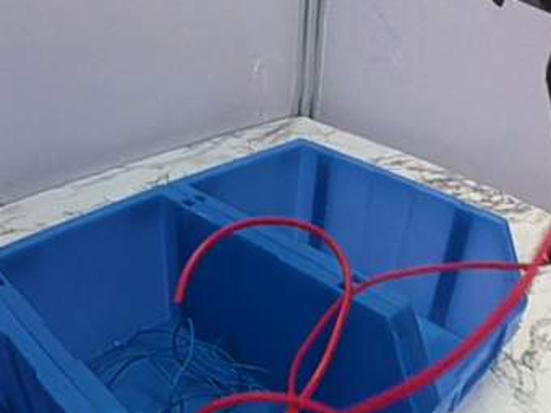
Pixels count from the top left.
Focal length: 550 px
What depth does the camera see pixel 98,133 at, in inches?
27.5 in
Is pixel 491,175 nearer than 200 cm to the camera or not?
yes
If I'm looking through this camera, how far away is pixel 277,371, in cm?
35.0 cm
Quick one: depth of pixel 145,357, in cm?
38.5 cm
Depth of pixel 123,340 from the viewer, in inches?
15.6 in
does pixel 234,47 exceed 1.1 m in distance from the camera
no
